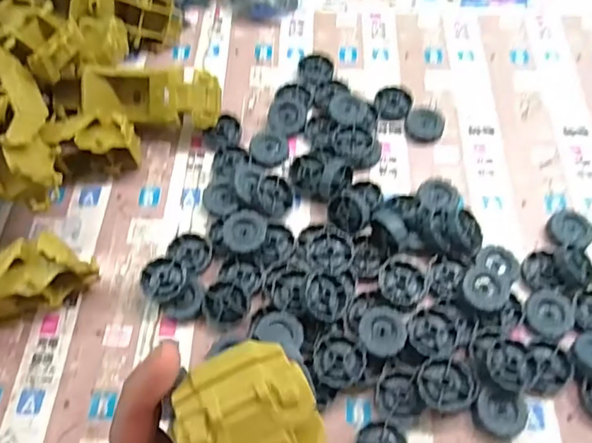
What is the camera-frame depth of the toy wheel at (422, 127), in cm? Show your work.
Edges: (404, 125), (445, 125)
True span across the view ≈ 4.1 cm
Span in the image = 445 - 404 = 41 px
Focal length ≈ 520 px
Depth = focal length * true span / span in the image = 520 * 4.1 / 41 = 52.0 cm
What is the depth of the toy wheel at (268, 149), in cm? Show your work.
Edges: (248, 149), (288, 149)
True span across the view ≈ 3.9 cm
Span in the image = 288 - 248 = 40 px
Depth = focal length * true span / span in the image = 520 * 3.9 / 40 = 50.7 cm
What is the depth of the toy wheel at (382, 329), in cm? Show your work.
Edges: (382, 306), (382, 358)
True span across the view ≈ 4.2 cm
Span in the image = 358 - 306 = 52 px
Depth = focal length * true span / span in the image = 520 * 4.2 / 52 = 42.0 cm
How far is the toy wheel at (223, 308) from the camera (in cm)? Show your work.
Edges: (225, 281), (225, 330)
True span across the view ≈ 4.0 cm
Span in the image = 330 - 281 = 49 px
Depth = focal length * true span / span in the image = 520 * 4.0 / 49 = 42.4 cm
